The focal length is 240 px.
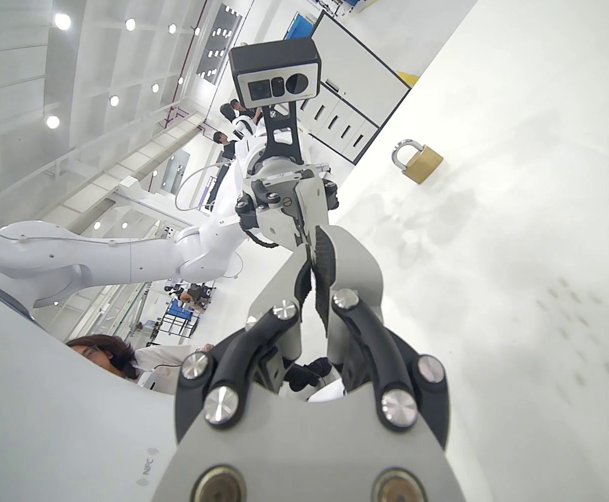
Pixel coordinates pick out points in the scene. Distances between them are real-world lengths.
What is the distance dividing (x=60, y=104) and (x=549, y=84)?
186.57 inches

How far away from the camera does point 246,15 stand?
4451 mm

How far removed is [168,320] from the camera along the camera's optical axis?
4.97 meters

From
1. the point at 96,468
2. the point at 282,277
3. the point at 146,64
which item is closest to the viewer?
the point at 282,277

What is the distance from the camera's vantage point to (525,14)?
26.0cm

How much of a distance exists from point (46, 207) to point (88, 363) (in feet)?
16.34

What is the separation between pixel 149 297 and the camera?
4964 millimetres

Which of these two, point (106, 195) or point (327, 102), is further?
point (106, 195)

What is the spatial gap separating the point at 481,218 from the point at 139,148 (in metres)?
6.29

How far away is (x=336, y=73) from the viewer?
1.48 metres

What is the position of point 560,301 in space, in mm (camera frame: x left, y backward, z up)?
(-169, -150, -33)

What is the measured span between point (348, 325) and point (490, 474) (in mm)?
172

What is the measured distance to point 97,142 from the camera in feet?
12.45

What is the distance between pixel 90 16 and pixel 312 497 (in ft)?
15.45

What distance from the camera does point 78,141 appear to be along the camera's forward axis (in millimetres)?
3453

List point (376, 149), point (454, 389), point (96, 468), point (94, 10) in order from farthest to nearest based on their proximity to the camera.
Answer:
point (94, 10) > point (376, 149) > point (96, 468) > point (454, 389)

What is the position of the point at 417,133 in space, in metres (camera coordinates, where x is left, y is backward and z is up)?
(-0.185, -0.380, 0.192)

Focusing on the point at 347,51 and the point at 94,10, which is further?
the point at 94,10

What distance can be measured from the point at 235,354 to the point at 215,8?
6804 mm

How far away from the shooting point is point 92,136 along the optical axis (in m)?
3.65

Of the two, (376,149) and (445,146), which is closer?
(445,146)

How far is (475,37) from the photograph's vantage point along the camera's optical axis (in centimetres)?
33.5

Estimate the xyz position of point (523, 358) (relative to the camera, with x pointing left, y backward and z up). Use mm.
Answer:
(-148, -156, -73)
